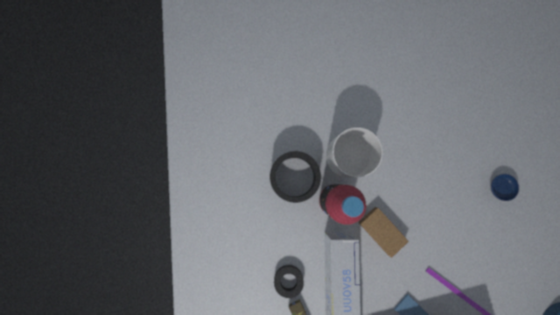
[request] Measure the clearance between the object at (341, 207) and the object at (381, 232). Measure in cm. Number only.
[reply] 3
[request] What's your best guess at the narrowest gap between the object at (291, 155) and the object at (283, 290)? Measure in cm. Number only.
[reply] 12
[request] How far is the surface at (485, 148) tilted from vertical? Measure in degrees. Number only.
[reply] 90
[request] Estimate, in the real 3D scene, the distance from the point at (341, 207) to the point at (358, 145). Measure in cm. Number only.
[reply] 18
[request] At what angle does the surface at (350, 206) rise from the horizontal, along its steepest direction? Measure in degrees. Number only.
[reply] 0
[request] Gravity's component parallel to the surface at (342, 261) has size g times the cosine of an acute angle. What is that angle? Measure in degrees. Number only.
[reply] 90
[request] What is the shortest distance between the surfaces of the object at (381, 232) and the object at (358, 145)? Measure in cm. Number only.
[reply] 7
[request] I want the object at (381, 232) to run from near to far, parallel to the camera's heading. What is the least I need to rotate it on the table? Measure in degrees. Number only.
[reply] 40
